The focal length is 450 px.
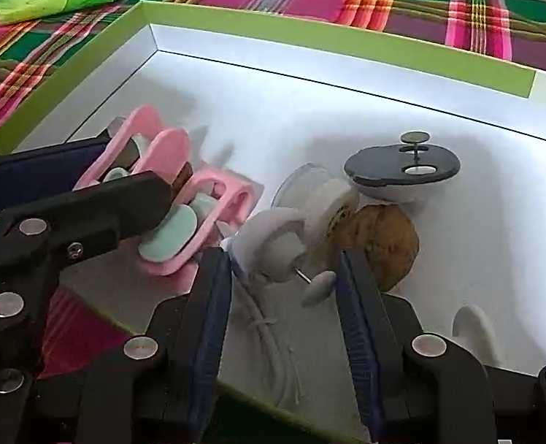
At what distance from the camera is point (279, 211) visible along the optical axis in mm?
123

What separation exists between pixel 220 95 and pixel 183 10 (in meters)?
0.051

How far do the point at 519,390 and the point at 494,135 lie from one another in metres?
0.134

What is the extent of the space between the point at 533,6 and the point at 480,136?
14.8 centimetres

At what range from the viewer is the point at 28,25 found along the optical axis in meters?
0.307

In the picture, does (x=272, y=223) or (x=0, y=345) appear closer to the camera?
(x=0, y=345)

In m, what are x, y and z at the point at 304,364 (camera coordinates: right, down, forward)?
(0.010, 0.045, 0.136)

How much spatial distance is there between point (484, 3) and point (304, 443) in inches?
10.58

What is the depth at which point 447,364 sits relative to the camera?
0.248 feet

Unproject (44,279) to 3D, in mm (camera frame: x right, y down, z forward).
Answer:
(-50, 14, 90)

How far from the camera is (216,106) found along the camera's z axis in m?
0.210

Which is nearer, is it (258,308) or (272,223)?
(272,223)

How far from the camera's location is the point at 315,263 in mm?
132

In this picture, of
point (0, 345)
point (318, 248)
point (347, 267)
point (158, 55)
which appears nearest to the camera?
point (0, 345)

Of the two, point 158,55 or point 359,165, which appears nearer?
point 359,165

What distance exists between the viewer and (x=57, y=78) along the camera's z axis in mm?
191

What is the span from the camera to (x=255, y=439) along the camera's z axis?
126mm

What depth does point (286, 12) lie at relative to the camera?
25.9cm

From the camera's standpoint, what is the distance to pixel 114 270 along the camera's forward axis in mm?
165

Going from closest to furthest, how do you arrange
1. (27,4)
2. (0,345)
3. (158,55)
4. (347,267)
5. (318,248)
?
1. (0,345)
2. (347,267)
3. (318,248)
4. (158,55)
5. (27,4)

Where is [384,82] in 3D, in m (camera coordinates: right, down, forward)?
(0.050, -0.061, 0.188)

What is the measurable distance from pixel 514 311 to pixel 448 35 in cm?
16.6

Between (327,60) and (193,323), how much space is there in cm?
14.5
